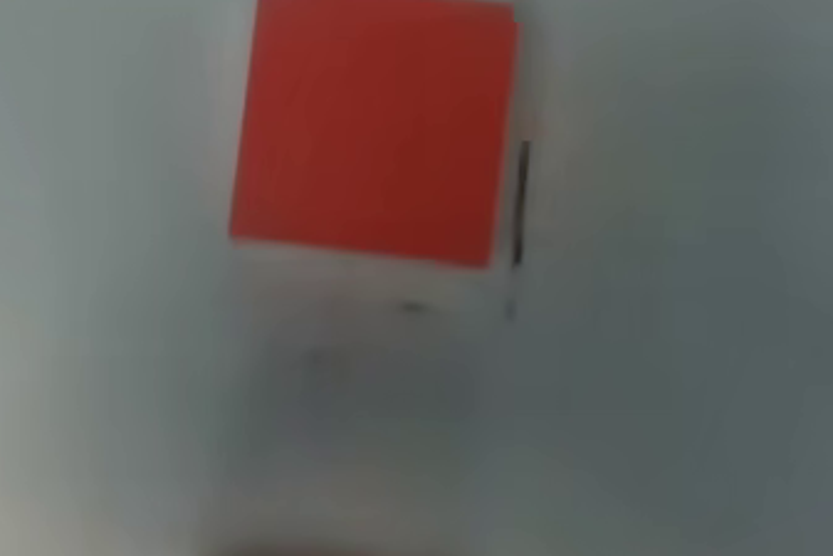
The gap between the jaw tips and the red cube is about 11.4 cm.
